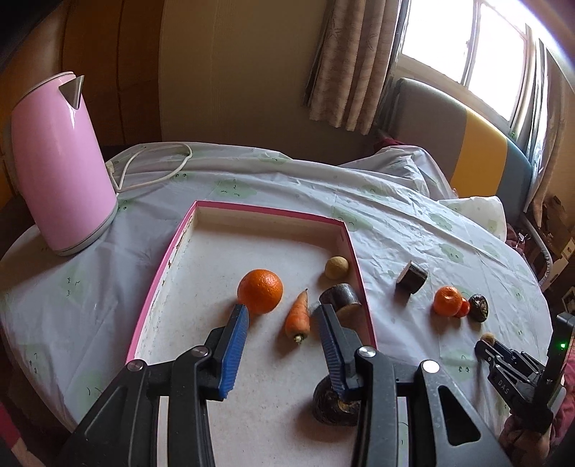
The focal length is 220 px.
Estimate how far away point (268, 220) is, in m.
0.264
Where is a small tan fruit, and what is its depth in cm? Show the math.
Pixel: (336, 269)
Edges: (324, 268), (349, 268)
Size in pixels = 349 − 324 = 25 px
True size ≈ 2.6 cm
Depth = focal length × true size ÷ size in pixels = 220 × 2.6 ÷ 25 = 22.9 cm
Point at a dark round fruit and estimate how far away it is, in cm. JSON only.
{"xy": [330, 411], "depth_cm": 12.3}
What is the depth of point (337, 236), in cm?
27.0
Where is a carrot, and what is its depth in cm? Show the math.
Pixel: (296, 326)
Edges: (286, 316), (309, 316)
Size in pixels = 309 − 286 = 23 px
True size ≈ 1.9 cm
Depth = focal length × true size ÷ size in pixels = 220 × 1.9 ÷ 23 = 18.2 cm
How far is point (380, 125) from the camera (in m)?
0.952
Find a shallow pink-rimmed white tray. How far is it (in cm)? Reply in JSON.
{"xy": [264, 424], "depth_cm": 12.8}
